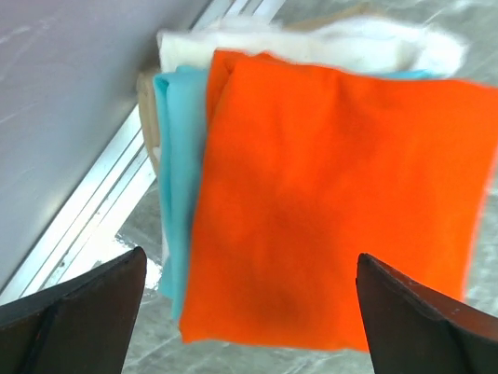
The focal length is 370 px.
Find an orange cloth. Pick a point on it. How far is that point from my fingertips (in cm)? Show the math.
Where the fingertips would meet: at (250, 260), depth: about 14.9 cm
Orange cloth: at (333, 165), depth: about 24.7 cm
Forward = object depth - fingertip depth = 24.7 - 14.9 = 9.8 cm
Right of the fingertips: about 5.2 cm
Down from the fingertips: about -5.2 cm
Straight-line distance = sqrt(forward^2 + right^2 + down^2) = sqrt(9.8^2 + 5.2^2 + (-5.2)^2) = 12.3 cm
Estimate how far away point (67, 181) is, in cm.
29.0
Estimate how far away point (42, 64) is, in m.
0.147
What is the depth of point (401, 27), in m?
0.312
